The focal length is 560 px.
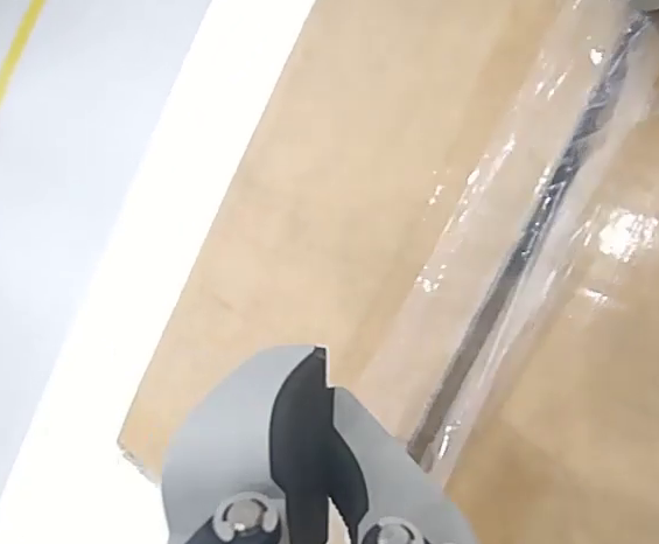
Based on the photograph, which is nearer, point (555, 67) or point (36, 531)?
point (555, 67)

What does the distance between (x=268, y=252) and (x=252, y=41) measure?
34.3 cm

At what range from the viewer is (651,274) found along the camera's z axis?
147mm

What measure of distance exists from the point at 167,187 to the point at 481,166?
0.373m

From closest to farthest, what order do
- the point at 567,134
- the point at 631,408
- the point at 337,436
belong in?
the point at 337,436
the point at 631,408
the point at 567,134

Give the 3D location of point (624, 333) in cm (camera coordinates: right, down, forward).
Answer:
(7.7, 1.5, 14.5)

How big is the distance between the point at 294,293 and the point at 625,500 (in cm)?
12.2

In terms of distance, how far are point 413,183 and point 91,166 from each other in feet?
5.265

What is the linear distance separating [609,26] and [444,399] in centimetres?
11.8

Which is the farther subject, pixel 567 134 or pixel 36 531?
pixel 36 531

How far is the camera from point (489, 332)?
0.533 ft

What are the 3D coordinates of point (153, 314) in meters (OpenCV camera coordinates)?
(-0.147, 0.035, 0.467)

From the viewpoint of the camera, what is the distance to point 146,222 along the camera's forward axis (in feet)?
1.651

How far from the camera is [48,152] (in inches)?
68.67

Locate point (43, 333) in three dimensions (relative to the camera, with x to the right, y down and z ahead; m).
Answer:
(-0.783, 0.161, 1.514)

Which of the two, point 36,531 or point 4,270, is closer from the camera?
point 36,531

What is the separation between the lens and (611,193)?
15.9 cm

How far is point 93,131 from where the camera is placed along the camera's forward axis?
1.659m

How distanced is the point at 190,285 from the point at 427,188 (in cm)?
10.0

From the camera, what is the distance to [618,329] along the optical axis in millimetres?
146

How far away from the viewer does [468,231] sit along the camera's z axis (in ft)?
0.580

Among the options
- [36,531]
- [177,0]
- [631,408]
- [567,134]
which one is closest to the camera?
[631,408]

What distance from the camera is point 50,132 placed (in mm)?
1767
